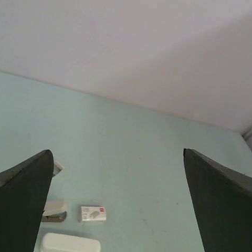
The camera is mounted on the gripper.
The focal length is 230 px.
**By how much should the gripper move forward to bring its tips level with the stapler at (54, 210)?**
66 millimeters

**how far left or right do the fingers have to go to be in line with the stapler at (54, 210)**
left 120 millimeters

